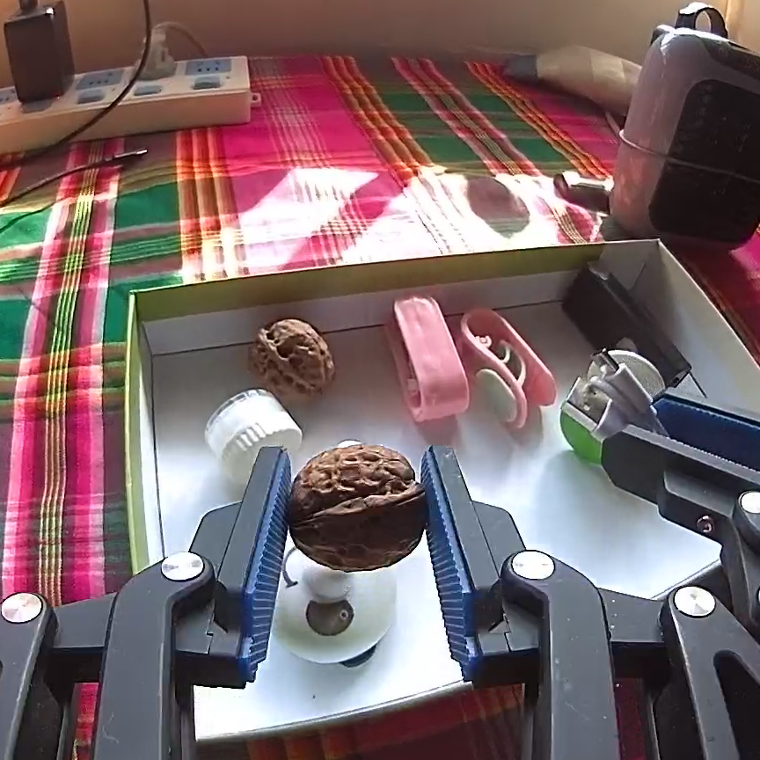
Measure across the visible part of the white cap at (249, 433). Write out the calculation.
True span ≈ 2.6 cm
Edge pixels: (216, 457), (285, 409)
Apparent span = sqrt((285 - 216)^2 + (457 - 409)^2) = 84 px
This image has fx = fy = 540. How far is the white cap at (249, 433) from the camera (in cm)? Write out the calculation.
Depth = focal length * true span / apparent span = 540 * 2.6 / 84 = 16.7 cm
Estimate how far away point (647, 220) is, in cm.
27.4
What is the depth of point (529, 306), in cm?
24.0
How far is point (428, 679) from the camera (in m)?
0.133
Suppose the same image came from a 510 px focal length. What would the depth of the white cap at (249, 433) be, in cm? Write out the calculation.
Depth = focal length * true span / apparent span = 510 * 2.6 / 84 = 15.8 cm
